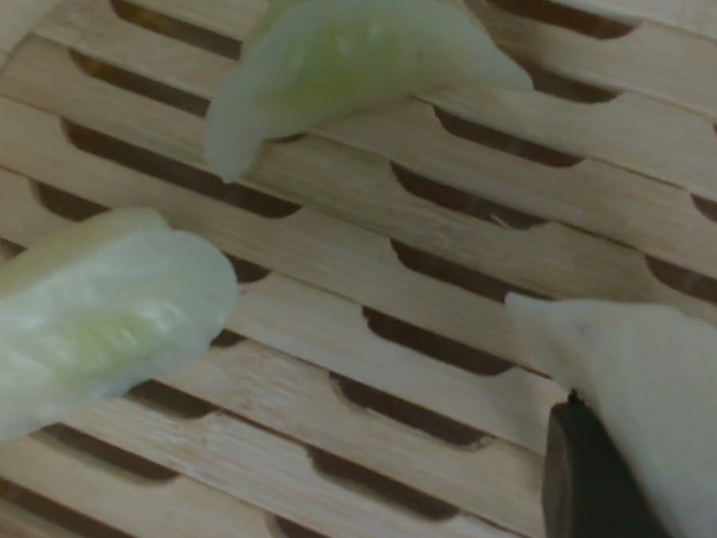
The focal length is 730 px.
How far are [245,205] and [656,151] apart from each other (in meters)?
0.08

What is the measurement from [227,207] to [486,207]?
0.05m

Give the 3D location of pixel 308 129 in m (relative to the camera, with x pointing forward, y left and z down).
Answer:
(0.151, 0.010, -0.029)

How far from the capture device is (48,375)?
0.437ft

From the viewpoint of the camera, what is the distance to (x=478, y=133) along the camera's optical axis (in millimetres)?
149

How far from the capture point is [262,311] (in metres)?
0.15

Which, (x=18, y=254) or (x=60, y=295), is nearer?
(x=60, y=295)

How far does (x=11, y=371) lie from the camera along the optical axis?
0.13m

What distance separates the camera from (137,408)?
14.6 centimetres

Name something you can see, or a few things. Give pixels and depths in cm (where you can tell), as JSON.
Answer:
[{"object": "slats", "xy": [393, 220], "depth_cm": 14.8}, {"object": "cream-white dumpling", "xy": [683, 405]}]

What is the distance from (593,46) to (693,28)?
21mm

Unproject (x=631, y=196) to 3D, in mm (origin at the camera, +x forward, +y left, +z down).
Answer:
(144, -54, -14)

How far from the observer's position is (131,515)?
0.14m

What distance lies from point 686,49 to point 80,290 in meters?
0.13

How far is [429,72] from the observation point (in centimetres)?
14.8

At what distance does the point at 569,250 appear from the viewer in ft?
0.47
